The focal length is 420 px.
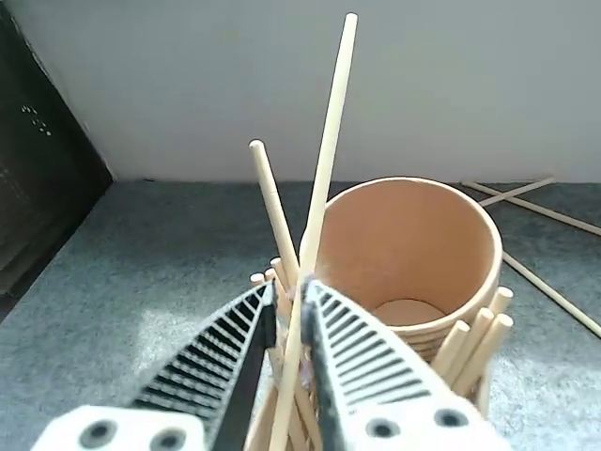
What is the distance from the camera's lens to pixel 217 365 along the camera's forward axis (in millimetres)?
97

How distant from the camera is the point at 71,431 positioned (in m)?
0.071

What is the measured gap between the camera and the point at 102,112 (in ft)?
1.659

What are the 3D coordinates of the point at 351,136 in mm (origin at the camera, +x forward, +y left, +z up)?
(440, -53, 92)

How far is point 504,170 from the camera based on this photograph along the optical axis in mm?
421

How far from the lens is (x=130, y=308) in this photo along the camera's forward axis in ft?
1.364

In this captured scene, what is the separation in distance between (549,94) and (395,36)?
13.9 centimetres

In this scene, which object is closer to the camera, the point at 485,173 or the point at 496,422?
the point at 496,422

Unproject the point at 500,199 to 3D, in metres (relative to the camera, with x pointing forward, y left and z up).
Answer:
(0.408, -0.192, 0.024)

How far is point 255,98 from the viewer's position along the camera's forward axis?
17.16 inches

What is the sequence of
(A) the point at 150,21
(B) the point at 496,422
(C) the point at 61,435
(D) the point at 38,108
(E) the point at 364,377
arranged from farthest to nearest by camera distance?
1. (D) the point at 38,108
2. (A) the point at 150,21
3. (B) the point at 496,422
4. (E) the point at 364,377
5. (C) the point at 61,435

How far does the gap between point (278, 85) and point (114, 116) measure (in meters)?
0.217

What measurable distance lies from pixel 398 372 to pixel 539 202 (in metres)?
0.374

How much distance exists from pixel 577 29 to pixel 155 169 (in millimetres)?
469

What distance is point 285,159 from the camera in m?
0.484

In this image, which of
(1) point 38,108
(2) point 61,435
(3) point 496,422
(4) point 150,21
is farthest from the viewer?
(1) point 38,108

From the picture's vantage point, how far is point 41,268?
1.633 feet

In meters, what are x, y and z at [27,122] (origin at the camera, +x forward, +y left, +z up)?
(0.477, 0.306, 0.115)

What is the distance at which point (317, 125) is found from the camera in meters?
0.440

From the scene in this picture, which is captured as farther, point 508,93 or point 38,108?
point 38,108

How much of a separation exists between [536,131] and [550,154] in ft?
0.099

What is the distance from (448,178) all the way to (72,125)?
1.468 feet

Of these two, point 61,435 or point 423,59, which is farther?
point 423,59
